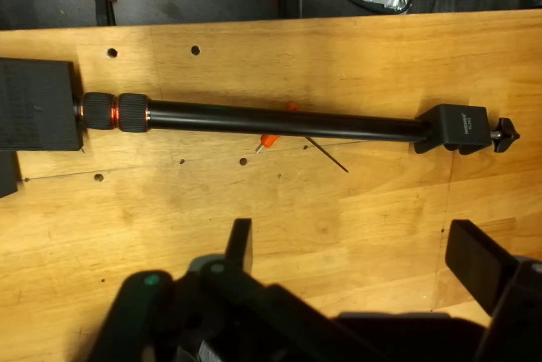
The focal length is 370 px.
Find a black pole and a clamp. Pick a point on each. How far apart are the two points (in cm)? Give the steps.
Black pole: at (281, 122), depth ≈ 38.8 cm
Clamp: at (464, 127), depth ≈ 44.0 cm
Gap across the image ≈ 21.9 cm
Depth gap = 44.0 - 38.8 = 5.2 cm
Distance = √(gap across the image² + depth gap²) = √(21.9² + 5.2²) = 22.5 cm
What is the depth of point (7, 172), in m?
0.36
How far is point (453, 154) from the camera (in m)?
0.51
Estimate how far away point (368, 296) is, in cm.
56.5
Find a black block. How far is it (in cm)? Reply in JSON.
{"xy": [20, 106], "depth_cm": 32.2}
